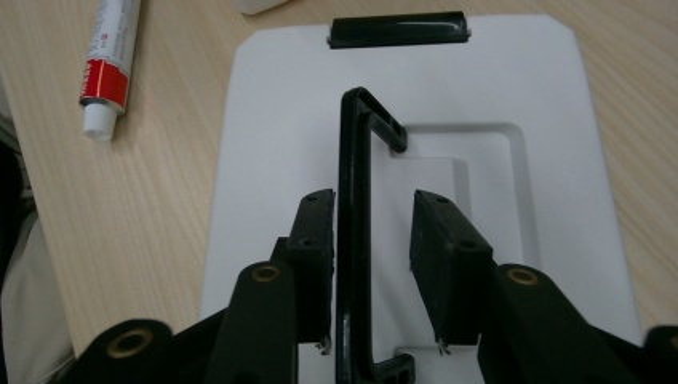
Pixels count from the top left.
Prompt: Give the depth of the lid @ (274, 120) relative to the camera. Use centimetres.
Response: About 16.7 centimetres.

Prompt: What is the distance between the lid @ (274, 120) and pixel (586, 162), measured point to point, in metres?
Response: About 0.140 metres.

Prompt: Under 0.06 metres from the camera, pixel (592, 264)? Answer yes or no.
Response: no

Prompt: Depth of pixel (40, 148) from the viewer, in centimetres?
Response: Approximately 21.0 centimetres.

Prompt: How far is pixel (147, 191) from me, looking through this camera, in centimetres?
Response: 19.4 centimetres from the camera.

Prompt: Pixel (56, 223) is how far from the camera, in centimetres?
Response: Roughly 19.4 centimetres.

